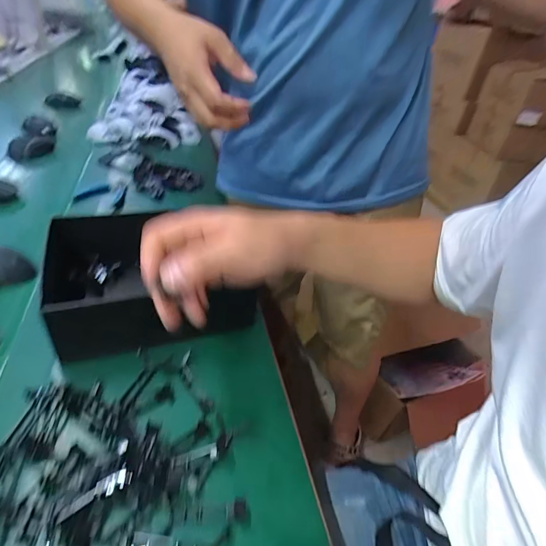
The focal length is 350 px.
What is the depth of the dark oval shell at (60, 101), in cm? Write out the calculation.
Endpoints: (44, 100), (82, 100)
Actual span ≈ 12.3 cm
Apparent span = 82 − 44 = 38 px
Depth = focal length × actual span ÷ apparent span = 350 × 12.3 ÷ 38 = 113.3 cm
